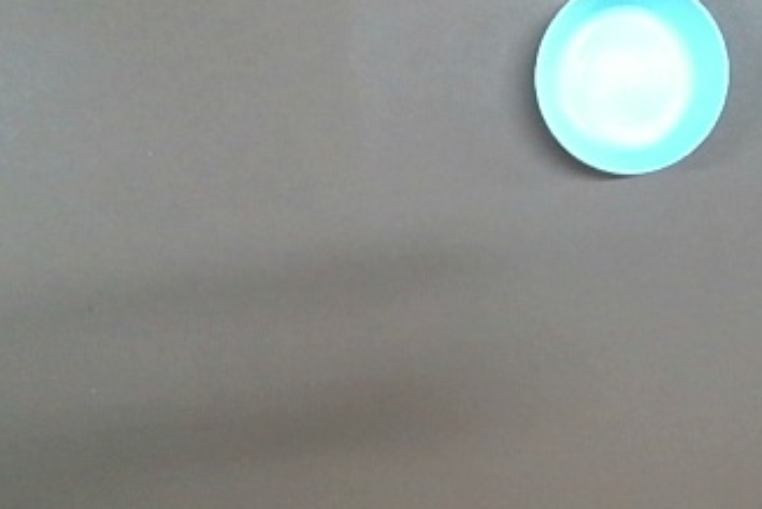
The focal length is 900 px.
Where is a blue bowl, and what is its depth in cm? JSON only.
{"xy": [633, 73], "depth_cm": 59.5}
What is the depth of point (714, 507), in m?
0.652
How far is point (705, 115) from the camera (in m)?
0.586
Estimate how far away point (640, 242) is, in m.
0.619
